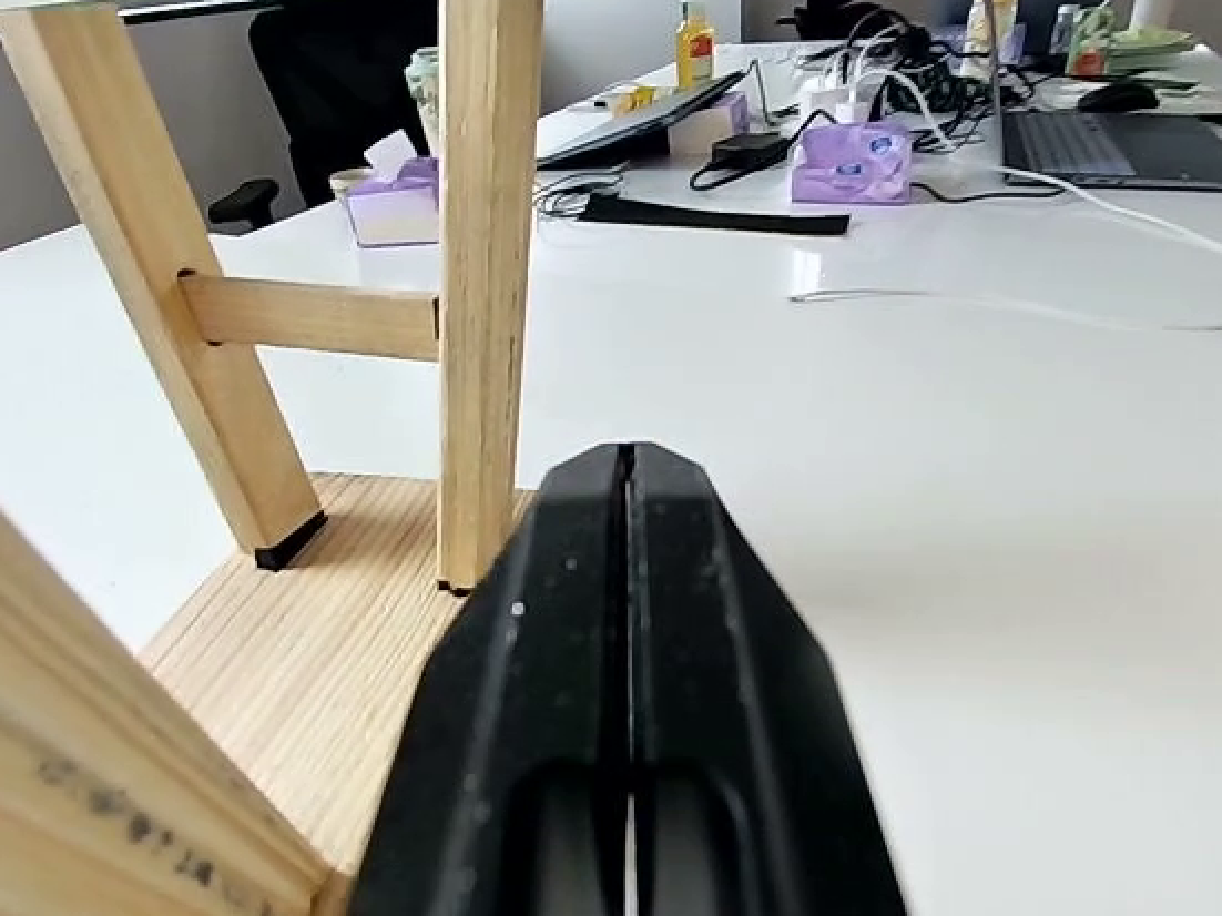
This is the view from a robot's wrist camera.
(1) Which way should the gripper drift, right or left, to bump into the purple tissue pack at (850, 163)?
Solution: Right.
(2) If this photo were printed mirror-reversed across a two-page spread, which page would the purple tissue pack be on, left or right?
Solution: Left.
